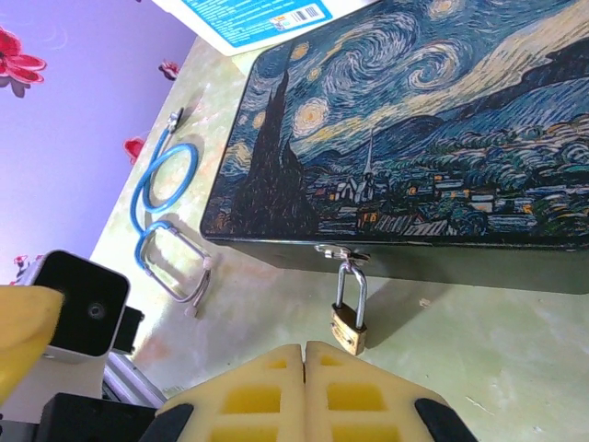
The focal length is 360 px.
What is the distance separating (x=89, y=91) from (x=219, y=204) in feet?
1.70

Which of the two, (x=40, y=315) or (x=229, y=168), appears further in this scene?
(x=229, y=168)

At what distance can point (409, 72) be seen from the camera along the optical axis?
0.21 m

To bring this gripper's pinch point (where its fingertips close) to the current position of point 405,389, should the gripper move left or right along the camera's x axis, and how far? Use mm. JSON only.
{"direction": "right", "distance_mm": 18}

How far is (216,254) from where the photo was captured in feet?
1.28

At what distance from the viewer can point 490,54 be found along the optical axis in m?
0.18

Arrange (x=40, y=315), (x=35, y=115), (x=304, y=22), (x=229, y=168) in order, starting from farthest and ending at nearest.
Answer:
(x=35, y=115), (x=304, y=22), (x=229, y=168), (x=40, y=315)

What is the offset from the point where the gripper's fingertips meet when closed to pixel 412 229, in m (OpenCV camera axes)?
(0.053, -0.033, 0.076)

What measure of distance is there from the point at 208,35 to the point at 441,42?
403mm

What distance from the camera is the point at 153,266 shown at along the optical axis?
0.46 meters

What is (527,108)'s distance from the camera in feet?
0.51

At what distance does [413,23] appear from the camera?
0.715 feet

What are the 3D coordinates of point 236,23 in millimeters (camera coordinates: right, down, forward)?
(-76, -251, 451)

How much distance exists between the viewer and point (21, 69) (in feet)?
1.83

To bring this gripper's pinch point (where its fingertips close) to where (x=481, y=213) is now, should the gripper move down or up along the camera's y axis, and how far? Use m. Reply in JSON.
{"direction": "up", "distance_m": 0.040}

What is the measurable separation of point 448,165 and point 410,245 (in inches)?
1.67

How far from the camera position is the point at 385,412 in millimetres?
60

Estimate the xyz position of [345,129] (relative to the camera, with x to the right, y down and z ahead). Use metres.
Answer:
(0.030, -0.057, 0.221)

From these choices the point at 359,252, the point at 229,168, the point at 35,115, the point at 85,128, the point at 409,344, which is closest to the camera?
the point at 359,252

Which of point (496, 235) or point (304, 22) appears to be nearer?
point (496, 235)

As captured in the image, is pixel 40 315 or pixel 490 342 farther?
pixel 490 342

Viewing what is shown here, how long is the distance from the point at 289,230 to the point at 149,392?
264 mm

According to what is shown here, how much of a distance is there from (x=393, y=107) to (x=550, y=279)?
0.12 m

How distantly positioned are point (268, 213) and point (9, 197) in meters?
0.55

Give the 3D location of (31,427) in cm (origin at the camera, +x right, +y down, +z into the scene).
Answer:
(-9.7, 7.6, 13.0)

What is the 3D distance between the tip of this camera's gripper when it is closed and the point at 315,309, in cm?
19.9

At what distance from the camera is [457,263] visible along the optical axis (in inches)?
7.04
